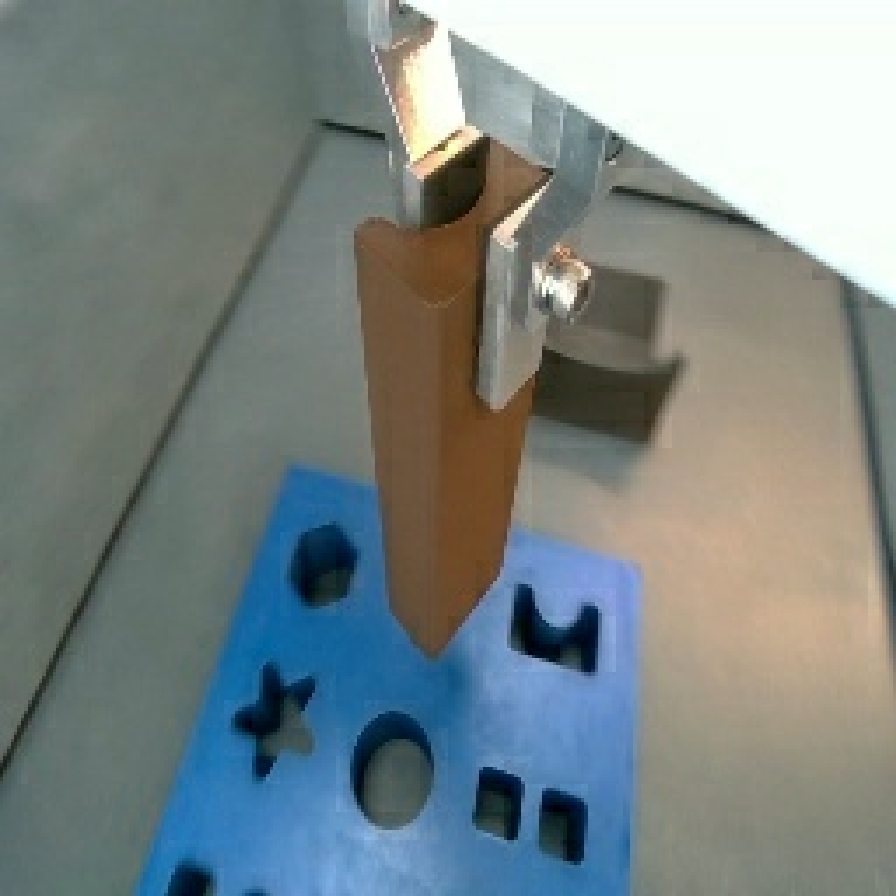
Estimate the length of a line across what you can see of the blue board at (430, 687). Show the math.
True span ≈ 23.1 cm
Edges: (216, 682), (636, 692)
Apparent span = √((636 − 216)² + (692 − 682)²) = 420 px
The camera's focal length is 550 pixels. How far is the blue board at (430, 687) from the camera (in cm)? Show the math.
Depth = focal length × true span ÷ apparent span = 550 × 23.1 ÷ 420 = 30.2 cm
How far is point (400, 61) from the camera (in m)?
0.115
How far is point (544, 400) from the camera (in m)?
0.425
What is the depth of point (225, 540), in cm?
39.2
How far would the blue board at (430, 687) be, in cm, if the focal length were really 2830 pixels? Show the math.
Depth = focal length × true span ÷ apparent span = 2830 × 23.1 ÷ 420 = 155.7 cm
